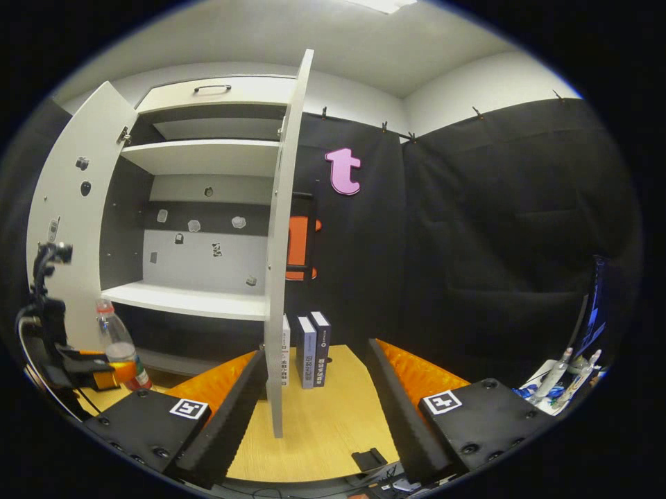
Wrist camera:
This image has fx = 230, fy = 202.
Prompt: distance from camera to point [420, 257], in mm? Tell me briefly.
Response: About 1112 millimetres.

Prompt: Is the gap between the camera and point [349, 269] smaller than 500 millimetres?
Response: No

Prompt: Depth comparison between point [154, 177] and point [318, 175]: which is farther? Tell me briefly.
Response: Looks like point [318, 175].

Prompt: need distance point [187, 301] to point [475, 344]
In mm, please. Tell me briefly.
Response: roughly 1137 millimetres

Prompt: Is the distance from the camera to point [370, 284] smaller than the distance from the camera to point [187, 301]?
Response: No

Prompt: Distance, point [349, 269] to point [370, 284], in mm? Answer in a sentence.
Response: It's about 142 millimetres.

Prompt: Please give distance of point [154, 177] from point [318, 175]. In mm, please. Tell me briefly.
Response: Roughly 760 millimetres.

